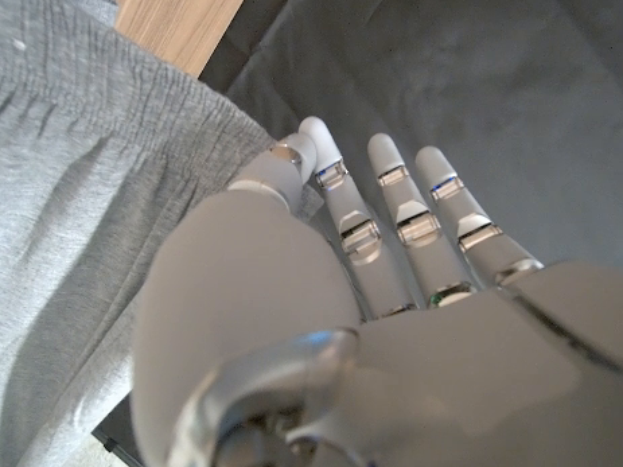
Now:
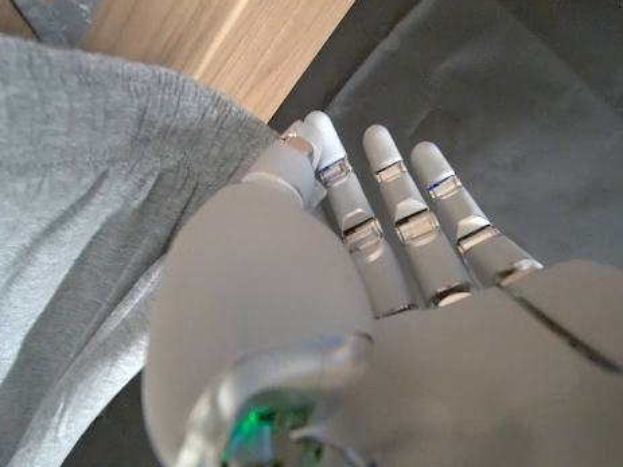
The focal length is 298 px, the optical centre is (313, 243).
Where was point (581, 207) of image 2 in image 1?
[514, 90]
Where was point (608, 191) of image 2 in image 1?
[539, 74]
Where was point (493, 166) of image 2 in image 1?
[440, 49]
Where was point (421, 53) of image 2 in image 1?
out of view
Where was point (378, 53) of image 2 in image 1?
out of view
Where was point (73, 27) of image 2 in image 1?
out of view
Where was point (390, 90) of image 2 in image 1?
out of view
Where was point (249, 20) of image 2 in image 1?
out of view
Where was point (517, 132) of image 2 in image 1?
[463, 14]
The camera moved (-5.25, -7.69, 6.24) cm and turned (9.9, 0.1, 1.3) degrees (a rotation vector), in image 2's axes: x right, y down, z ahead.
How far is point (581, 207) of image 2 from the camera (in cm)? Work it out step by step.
Same point in image 1: (514, 90)
Lens distortion: small, but non-square pixels can throw off triangulation
Depth by eye ~ 32.7 cm
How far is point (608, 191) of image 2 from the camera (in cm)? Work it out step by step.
Same point in image 1: (539, 74)
Lens distortion: small, but non-square pixels can throw off triangulation
Depth by eye ~ 32.0 cm
